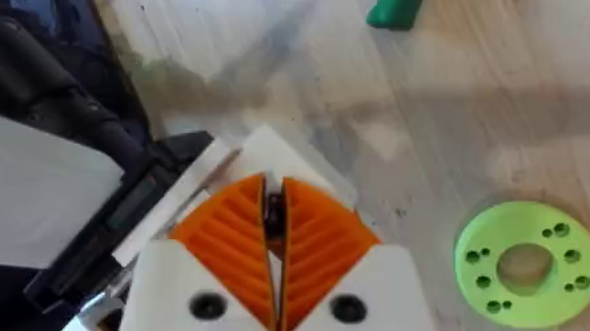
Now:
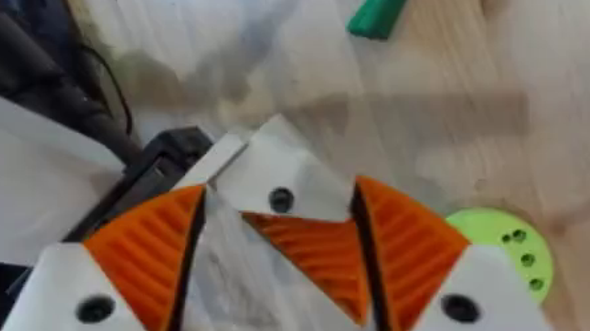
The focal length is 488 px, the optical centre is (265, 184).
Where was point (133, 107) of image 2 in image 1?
[161, 111]
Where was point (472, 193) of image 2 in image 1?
[508, 185]
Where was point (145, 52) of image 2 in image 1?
[173, 58]
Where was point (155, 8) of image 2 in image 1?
[179, 15]
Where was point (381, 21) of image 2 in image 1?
[402, 11]
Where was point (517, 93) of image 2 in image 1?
[553, 76]
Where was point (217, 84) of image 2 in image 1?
[242, 86]
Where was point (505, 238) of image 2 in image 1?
[545, 233]
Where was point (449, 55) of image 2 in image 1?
[476, 41]
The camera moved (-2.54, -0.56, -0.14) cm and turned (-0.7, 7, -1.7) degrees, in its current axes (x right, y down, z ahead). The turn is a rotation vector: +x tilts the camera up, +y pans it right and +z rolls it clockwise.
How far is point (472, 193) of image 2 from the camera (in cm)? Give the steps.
In image 1: (508, 185)
Lens distortion: small
With the camera's turn undone = (508, 185) rotated by (0.7, -7, 1.7) degrees = (437, 185)
Disparity in x = 437 - 472 = -35 px
Pixels from centre = 437 - 265 = 172 px
Depth = (focal length × move right - pixels from centre × move ahead) / disparity = (488 × (-2.54) - 172 × (-0.14)) / (-35) = (-1239.52 - (-24.08)) / (-35) = -1215.44 / (-35) = 34.7 cm
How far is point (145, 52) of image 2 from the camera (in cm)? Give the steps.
In image 1: (173, 58)
Lens distortion: small
With the camera's turn undone = (173, 58) rotated by (0.7, -7, 1.7) degrees = (113, 44)
Disparity in x = 113 - 145 = -32 px
Pixels from centre = 113 - 265 = -152 px
Depth = (focal length × move right - pixels from centre × move ahead) / disparity = (488 × (-2.54) - (-152) × (-0.14)) / (-32) = (-1239.52 - 21.28) / (-32) = -1260.8 / (-32) = 39.4 cm
